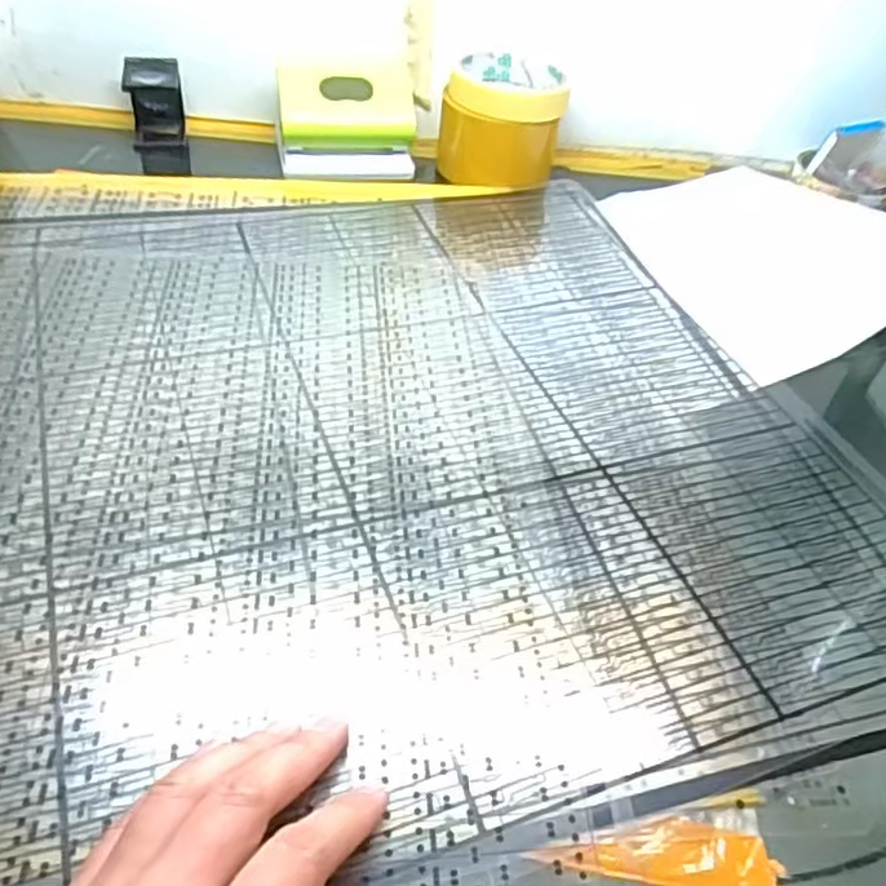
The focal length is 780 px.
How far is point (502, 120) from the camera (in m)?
0.57
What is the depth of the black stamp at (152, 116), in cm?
60.5
